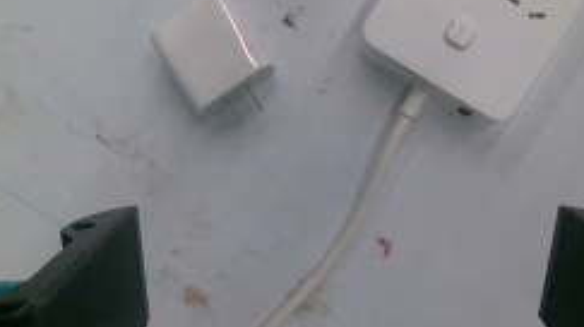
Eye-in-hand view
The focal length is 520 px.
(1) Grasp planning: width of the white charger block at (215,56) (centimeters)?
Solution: 4.3 cm
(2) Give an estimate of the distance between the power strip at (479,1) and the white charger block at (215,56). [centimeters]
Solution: 13.3 cm
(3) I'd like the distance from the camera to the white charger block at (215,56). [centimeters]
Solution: 26.4 cm
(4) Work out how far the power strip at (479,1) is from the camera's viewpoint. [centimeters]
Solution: 25.3 cm
